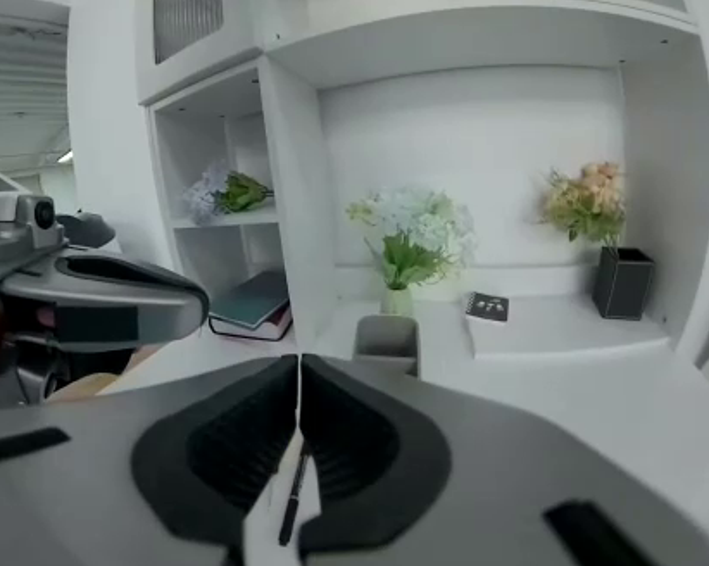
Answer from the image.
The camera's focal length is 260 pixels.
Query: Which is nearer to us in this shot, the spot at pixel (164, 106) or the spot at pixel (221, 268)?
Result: The spot at pixel (164, 106)
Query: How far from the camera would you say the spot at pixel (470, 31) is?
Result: 266 millimetres
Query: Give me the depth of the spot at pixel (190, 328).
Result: 125 millimetres
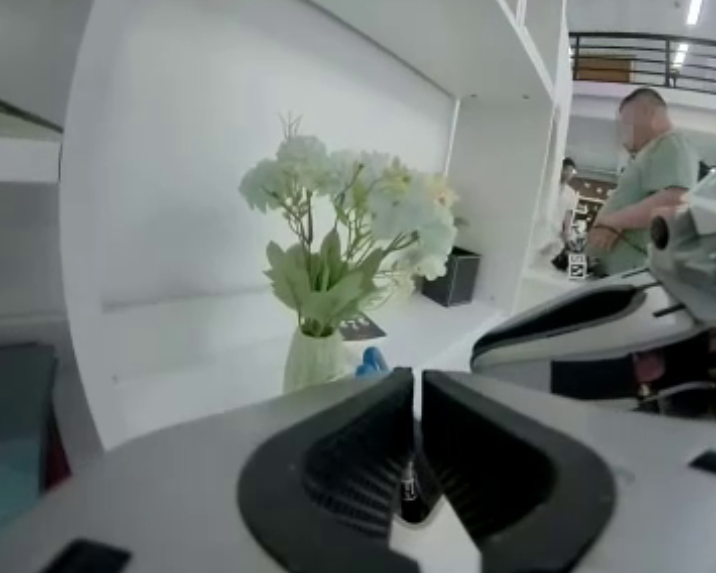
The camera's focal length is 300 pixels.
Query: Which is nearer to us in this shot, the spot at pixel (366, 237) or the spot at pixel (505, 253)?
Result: The spot at pixel (366, 237)
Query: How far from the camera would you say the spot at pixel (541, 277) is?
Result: 1074 millimetres
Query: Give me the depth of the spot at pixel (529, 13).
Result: 443 millimetres
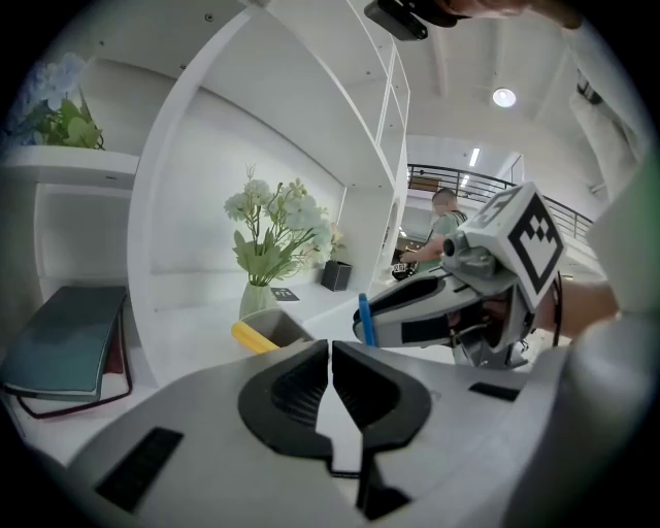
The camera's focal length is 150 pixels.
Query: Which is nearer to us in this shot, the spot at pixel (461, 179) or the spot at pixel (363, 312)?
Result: The spot at pixel (363, 312)
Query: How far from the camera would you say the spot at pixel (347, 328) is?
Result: 421 millimetres
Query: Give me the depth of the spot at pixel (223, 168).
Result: 299 millimetres
